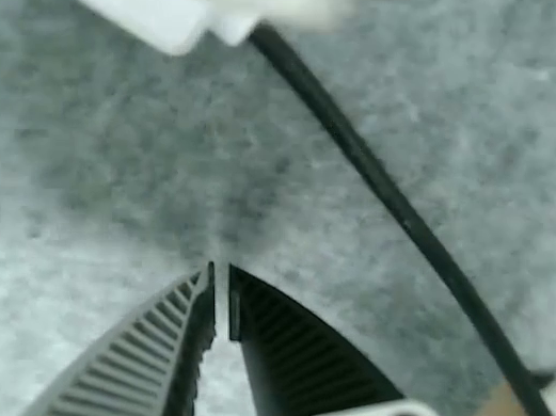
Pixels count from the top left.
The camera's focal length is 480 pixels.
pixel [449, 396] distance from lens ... 0.142 m.
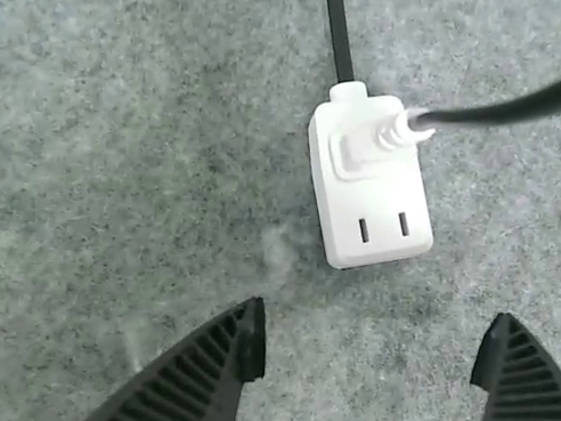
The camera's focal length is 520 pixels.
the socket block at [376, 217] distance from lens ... 0.148 m.
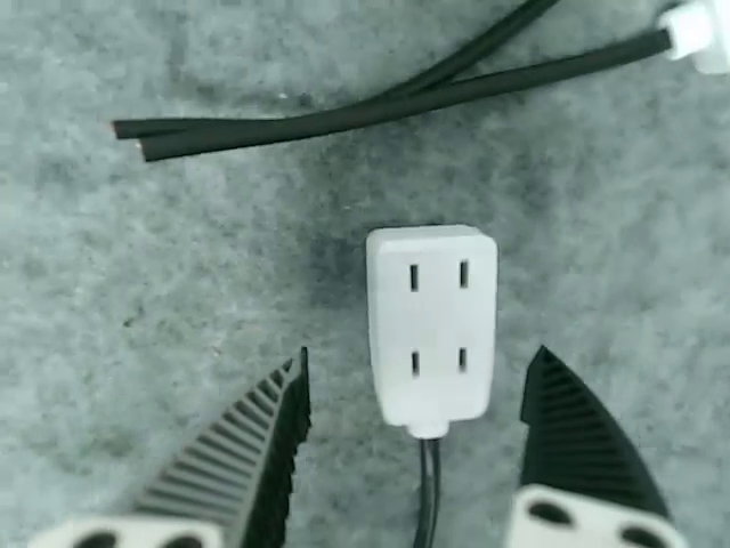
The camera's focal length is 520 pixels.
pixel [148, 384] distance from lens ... 0.149 m.
